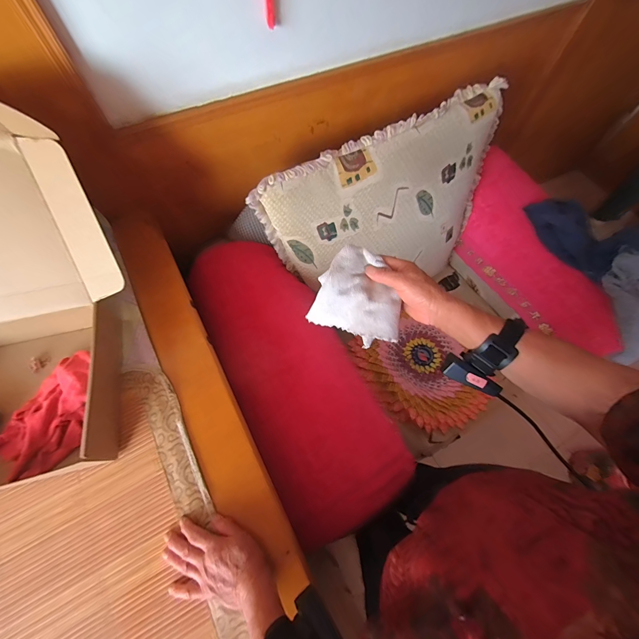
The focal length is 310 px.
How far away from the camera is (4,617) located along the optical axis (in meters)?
0.426

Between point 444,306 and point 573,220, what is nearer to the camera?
point 444,306

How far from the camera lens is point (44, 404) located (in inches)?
20.24

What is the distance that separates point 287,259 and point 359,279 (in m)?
0.426

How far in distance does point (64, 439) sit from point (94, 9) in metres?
0.648

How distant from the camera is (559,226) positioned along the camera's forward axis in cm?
80.9

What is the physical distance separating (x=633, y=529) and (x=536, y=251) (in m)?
0.835

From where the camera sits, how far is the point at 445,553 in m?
0.261

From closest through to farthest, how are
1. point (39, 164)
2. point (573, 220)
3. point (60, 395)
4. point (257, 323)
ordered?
point (39, 164) < point (60, 395) < point (257, 323) < point (573, 220)

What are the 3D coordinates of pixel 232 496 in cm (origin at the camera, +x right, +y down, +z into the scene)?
(-13.3, 27.1, 46.8)

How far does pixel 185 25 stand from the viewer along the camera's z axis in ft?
1.640

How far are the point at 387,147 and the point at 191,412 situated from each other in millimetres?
683

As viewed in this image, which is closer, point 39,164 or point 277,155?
point 39,164

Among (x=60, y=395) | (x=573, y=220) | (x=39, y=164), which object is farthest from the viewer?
(x=573, y=220)

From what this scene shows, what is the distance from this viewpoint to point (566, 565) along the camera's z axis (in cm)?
19.3

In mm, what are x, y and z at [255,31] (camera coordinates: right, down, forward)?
(-112, -505, 536)

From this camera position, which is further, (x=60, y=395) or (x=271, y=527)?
(x=60, y=395)

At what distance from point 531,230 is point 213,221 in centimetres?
88.1

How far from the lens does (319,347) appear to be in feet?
2.383

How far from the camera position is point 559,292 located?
79.7 cm

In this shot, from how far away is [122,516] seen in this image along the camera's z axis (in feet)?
1.563

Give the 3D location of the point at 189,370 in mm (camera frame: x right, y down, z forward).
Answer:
(-236, 93, 555)

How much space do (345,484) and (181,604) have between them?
0.314 metres
